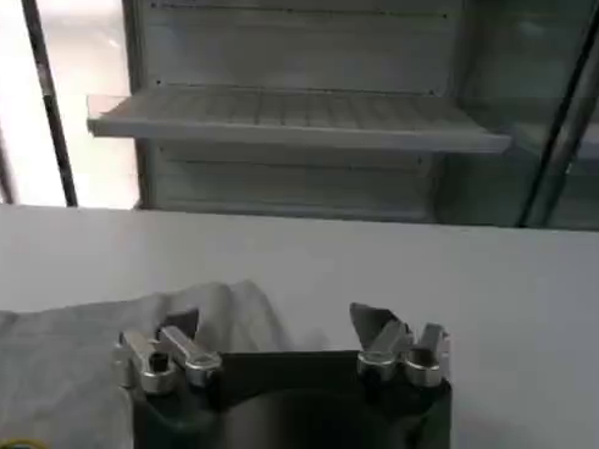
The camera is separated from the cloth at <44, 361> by 19.5 centimeters.
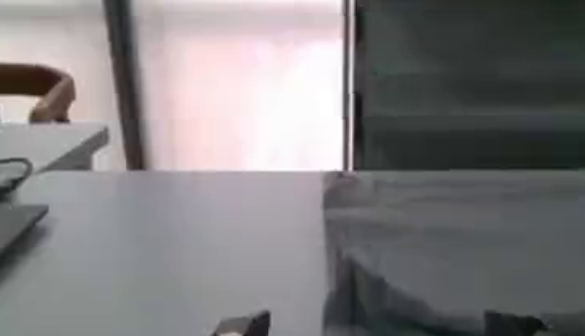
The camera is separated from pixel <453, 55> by 138.5 centimeters.
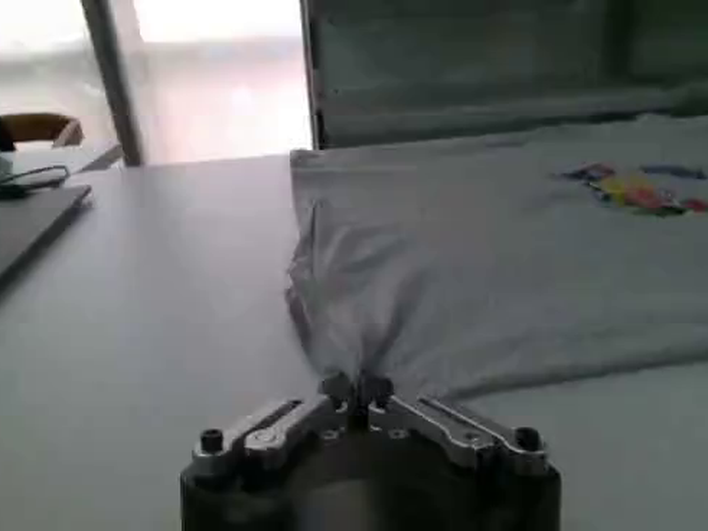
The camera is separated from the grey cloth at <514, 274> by 30.9 centimeters.
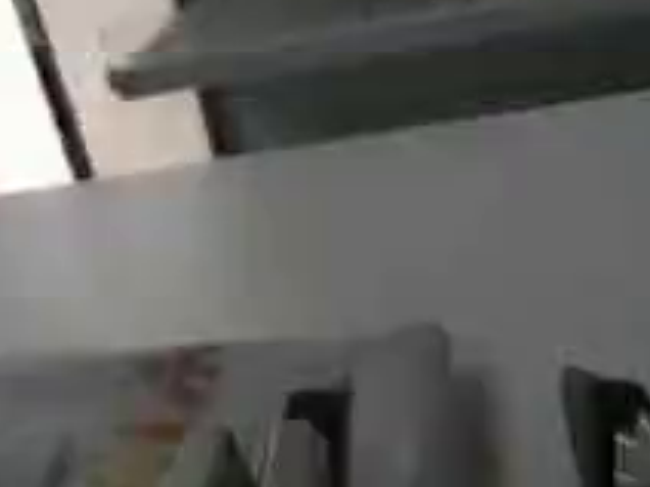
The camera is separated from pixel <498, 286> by 40.3 centimeters.
